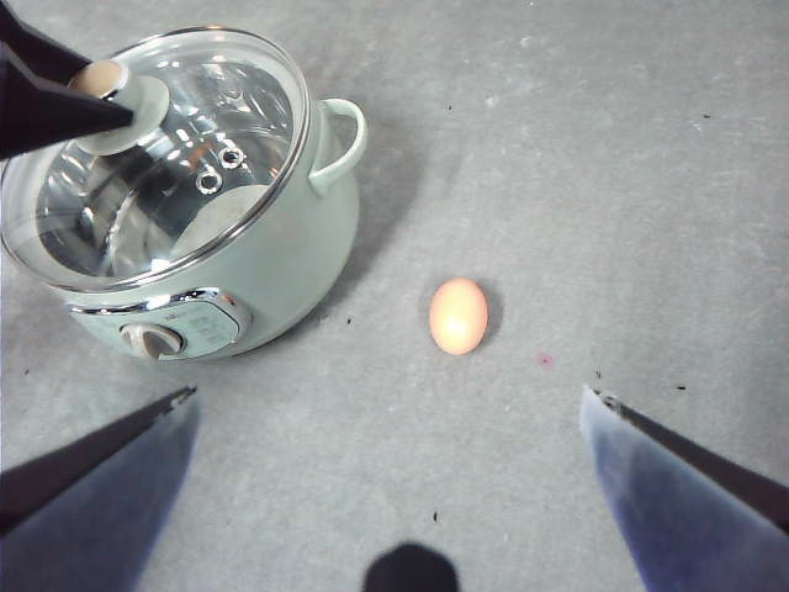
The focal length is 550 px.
(1) How far does the hand need to go straight ahead to be even with the side handle? Report lengths in inches. Digits only.
Solution: 12
(2) Would moving the gripper 6.2 in in its pointing direction leave it still before the pot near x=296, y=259? Reply YES or NO.
Solution: YES.
(3) Could you tell me how far to the left or right the pot is from the fingers? Report lengths in inches. Digits only. Use signs: + is left.
Solution: 3
